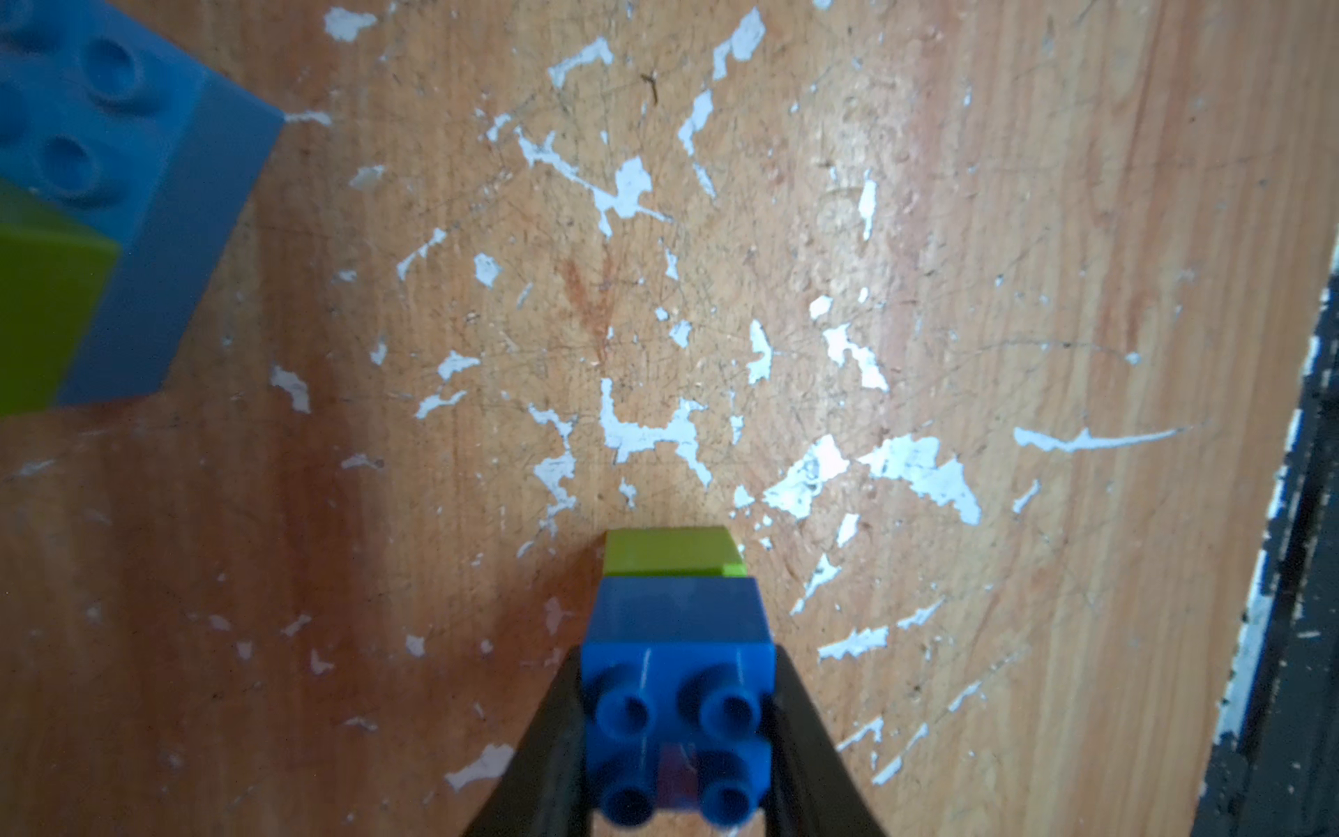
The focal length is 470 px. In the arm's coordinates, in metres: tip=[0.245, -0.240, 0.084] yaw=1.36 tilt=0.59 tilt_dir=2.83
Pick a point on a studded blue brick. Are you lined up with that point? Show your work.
Studded blue brick: at (132, 137)
Going straight down, the gripper lands at: (677, 670)
Error right in the image ~ -0.096 m
Error up in the image ~ 0.092 m
Image right, in the arm's axes = (cos(yaw), sin(yaw)) = (cos(1.36), sin(1.36)) = (0.209, 0.978)
Image up, in the arm's axes = (-sin(yaw), cos(yaw)) = (-0.978, 0.209)
Move = error right * image right + error up * image up = -0.096 * (0.209, 0.978) + 0.092 * (-0.978, 0.209) = (-0.110, -0.075) m
Goal = tip + move = (0.245, -0.240) + (-0.110, -0.075) = (0.135, -0.315) m
Distance to move = sqrt((-0.110)**2 + (-0.075)**2) = 0.133 m
Lined up (within 0.02 m)? 0.133 >= 0.02, so no
